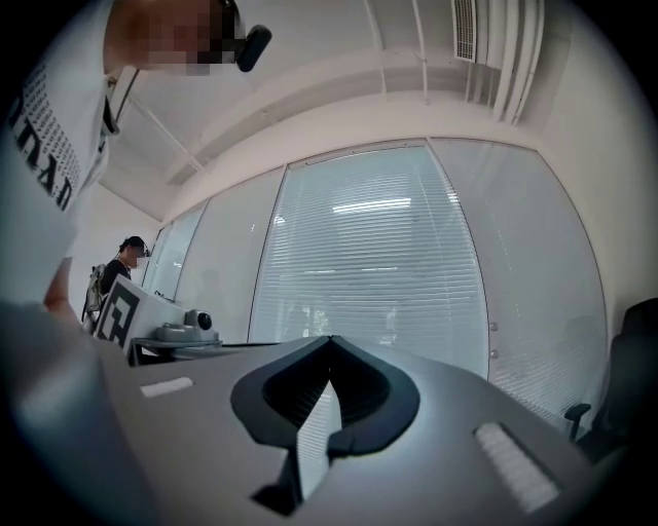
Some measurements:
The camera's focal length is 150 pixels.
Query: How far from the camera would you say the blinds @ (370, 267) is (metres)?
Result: Maybe 0.657 m.
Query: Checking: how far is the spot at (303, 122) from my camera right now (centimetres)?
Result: Around 138.4 cm.
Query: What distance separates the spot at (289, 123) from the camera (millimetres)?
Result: Roughly 1495 mm.
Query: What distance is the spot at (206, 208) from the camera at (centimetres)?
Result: Around 137.2 cm.
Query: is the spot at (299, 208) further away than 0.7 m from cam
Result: yes
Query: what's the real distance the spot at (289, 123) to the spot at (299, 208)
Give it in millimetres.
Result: Somewhere around 1485 mm.
